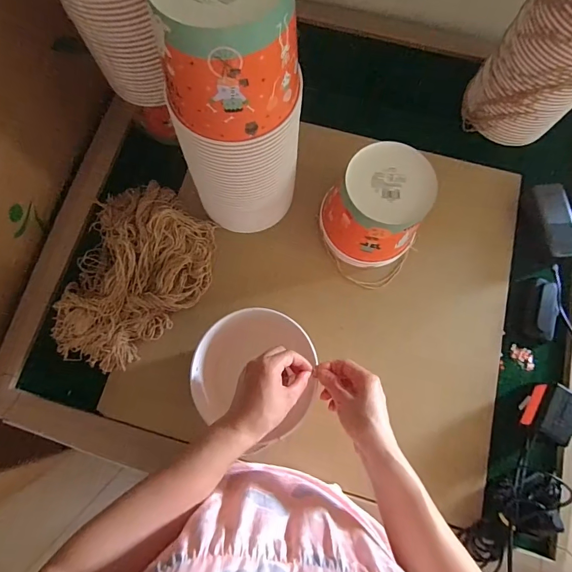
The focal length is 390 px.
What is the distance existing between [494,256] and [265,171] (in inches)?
16.70

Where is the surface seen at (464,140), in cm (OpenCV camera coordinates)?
(35.1, -28.9, 77.8)

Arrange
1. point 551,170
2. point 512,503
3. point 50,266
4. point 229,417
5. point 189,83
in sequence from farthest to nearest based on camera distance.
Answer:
1. point 551,170
2. point 50,266
3. point 512,503
4. point 229,417
5. point 189,83

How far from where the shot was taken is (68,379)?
659 mm

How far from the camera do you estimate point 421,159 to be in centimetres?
55.7

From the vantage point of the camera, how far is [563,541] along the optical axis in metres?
0.605

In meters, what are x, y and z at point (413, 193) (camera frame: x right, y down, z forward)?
(0.180, -0.132, 0.561)

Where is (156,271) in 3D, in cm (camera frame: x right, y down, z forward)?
(-21.0, -2.5, 63.1)

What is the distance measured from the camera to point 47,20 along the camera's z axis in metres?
0.564

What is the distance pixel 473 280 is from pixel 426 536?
406 millimetres

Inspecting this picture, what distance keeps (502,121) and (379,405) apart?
57.6cm

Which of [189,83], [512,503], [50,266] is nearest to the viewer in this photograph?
[189,83]

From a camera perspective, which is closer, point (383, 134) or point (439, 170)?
point (439, 170)

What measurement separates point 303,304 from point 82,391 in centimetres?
40.5

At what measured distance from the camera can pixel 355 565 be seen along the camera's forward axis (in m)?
0.339

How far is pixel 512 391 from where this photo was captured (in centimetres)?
65.5

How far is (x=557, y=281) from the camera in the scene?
676 millimetres

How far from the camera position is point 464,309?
65.6cm

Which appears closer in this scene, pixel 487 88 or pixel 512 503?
pixel 512 503

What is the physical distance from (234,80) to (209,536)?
39.4 centimetres

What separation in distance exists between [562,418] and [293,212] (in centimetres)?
50.4

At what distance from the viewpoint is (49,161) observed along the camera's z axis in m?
0.646

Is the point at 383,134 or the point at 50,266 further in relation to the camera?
the point at 383,134
